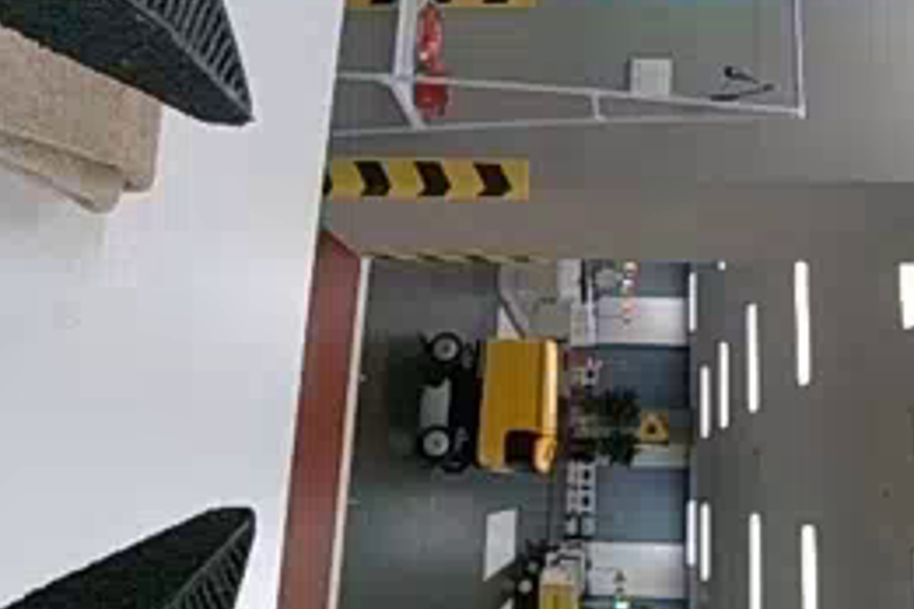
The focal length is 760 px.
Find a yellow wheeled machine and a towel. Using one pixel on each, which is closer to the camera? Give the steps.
Yellow wheeled machine: at (488, 407), depth ≈ 423.3 cm
Towel: at (29, 106), depth ≈ 33.4 cm
Depths: 33.4 < 423.3
Closer: towel
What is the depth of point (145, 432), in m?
0.448
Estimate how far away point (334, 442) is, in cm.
297.0
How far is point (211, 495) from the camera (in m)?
0.525
